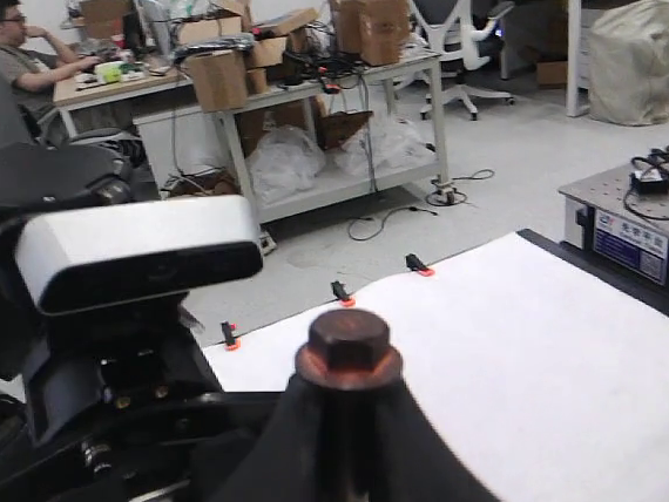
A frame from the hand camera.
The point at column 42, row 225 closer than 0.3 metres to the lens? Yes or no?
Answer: yes
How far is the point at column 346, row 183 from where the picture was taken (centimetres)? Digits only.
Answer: 263.6
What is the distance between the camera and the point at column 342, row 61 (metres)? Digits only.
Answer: 2.422
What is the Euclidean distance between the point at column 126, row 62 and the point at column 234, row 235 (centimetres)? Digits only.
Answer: 319.2
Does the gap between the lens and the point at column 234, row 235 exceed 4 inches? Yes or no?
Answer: yes
